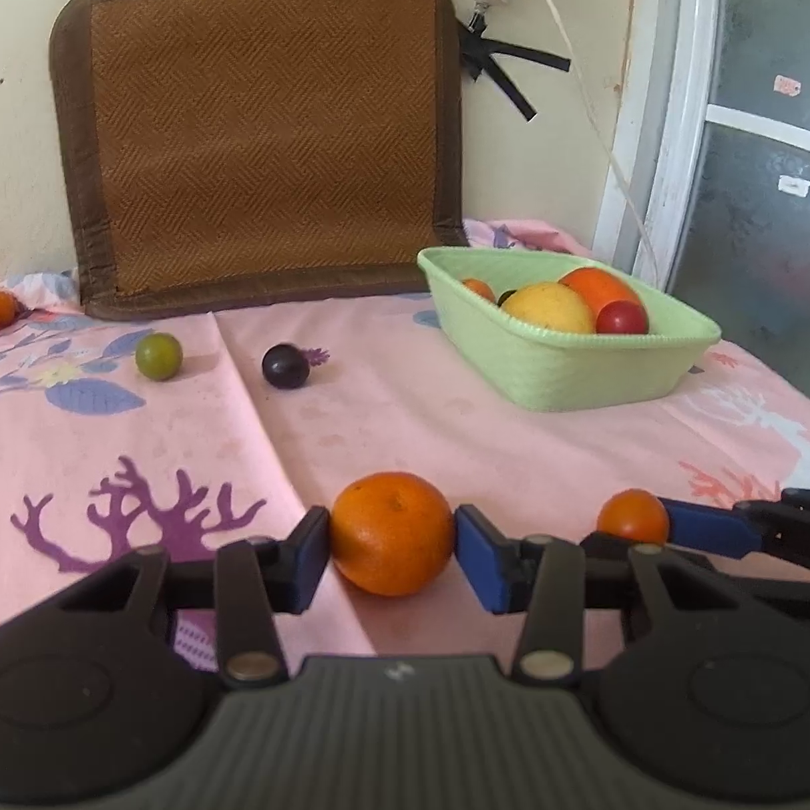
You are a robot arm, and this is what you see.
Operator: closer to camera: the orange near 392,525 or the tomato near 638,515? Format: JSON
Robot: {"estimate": "orange"}
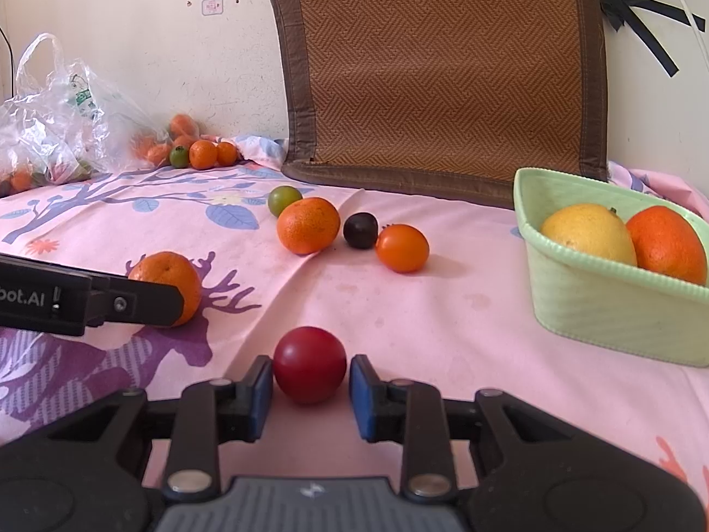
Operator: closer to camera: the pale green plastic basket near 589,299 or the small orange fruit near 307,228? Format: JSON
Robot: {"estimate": "pale green plastic basket"}
